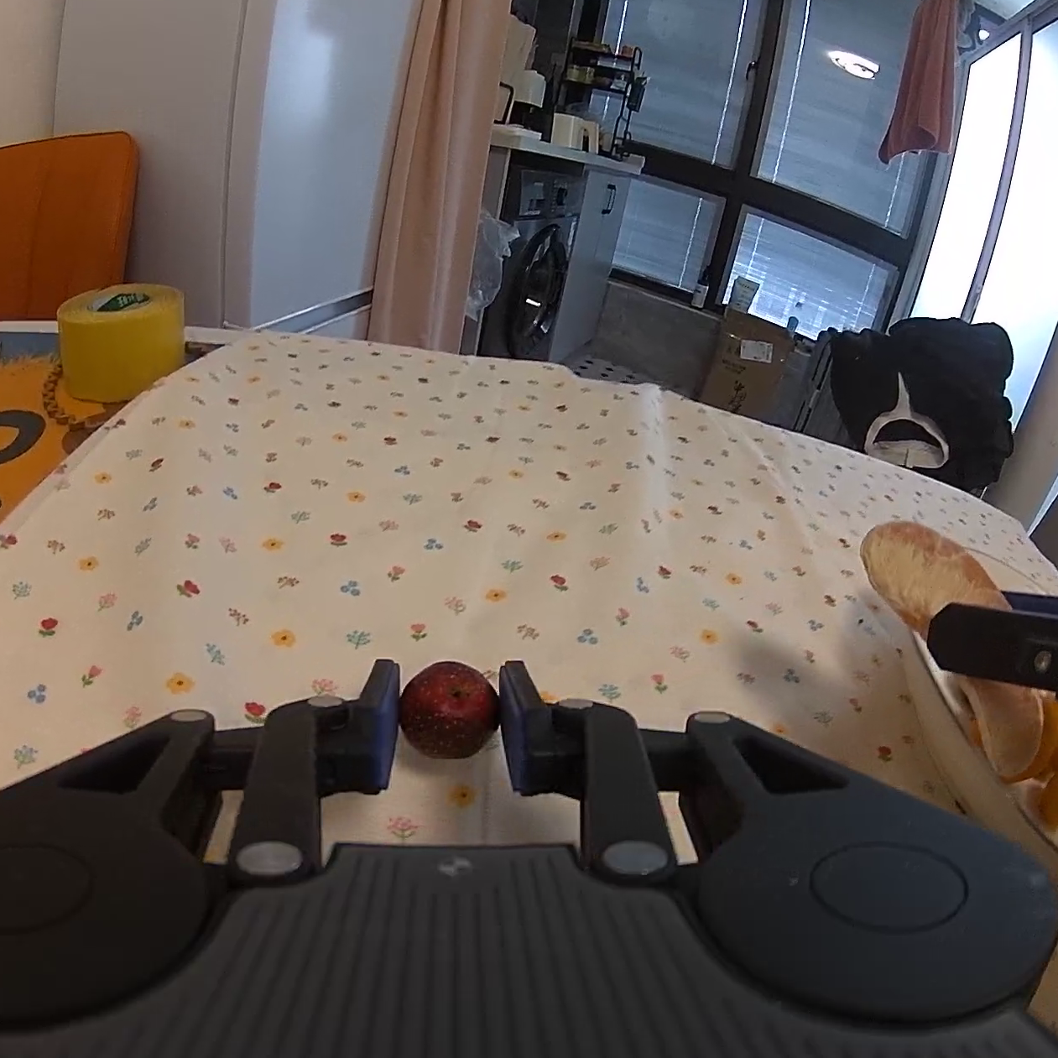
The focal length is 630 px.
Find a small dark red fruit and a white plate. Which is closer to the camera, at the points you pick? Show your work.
Small dark red fruit: at (447, 707), depth ≈ 13.2 cm
White plate: at (936, 707), depth ≈ 16.5 cm
Comparison: 13.2 < 16.5
Answer: small dark red fruit
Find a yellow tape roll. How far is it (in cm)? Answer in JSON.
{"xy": [121, 336], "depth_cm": 29.9}
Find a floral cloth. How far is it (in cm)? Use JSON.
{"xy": [302, 510], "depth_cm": 25.3}
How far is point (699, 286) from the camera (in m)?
2.410
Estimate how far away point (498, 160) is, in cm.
129.0
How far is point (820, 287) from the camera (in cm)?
220.7
